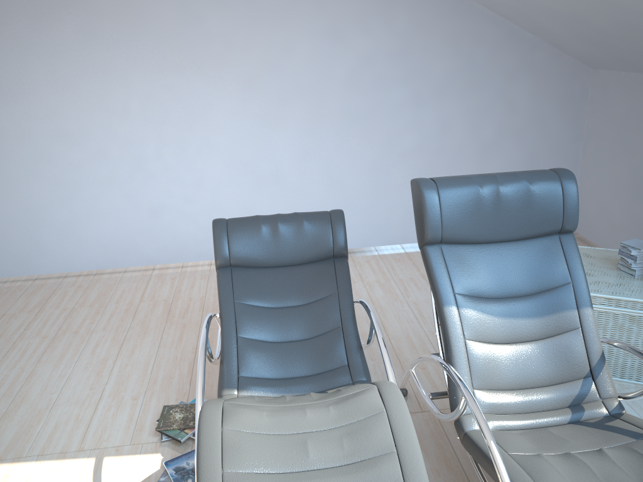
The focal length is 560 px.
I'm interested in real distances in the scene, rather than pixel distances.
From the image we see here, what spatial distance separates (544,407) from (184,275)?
3.24 meters

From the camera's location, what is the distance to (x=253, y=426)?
1.82 meters

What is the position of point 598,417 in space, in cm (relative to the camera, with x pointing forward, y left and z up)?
(225, -112, -71)

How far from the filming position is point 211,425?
1.80 meters

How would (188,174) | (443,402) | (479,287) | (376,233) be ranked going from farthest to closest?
(376,233) → (188,174) → (443,402) → (479,287)

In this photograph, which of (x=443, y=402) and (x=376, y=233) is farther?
(x=376, y=233)

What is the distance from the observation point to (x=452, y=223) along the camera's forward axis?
8.05 feet

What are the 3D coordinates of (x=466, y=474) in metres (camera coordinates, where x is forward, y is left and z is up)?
(2.50, -0.65, -1.05)

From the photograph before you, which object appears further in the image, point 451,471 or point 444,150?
point 444,150

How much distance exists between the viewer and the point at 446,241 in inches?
98.1

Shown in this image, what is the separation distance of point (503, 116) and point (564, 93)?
1.84ft

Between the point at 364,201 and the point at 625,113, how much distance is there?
218 cm

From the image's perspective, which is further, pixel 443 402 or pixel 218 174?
pixel 218 174

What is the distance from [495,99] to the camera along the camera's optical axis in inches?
187

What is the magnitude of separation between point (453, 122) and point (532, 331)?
2757 mm

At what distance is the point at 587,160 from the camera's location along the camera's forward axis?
493cm

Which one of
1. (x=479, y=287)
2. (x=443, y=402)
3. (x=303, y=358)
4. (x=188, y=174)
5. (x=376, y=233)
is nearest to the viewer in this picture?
(x=479, y=287)

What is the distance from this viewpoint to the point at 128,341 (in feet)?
12.3

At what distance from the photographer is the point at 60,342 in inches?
148

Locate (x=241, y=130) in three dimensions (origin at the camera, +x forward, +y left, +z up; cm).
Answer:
(458, 66, 91)

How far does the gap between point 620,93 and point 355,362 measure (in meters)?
3.33

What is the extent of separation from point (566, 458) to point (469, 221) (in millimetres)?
1024

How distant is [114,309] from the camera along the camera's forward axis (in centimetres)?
420
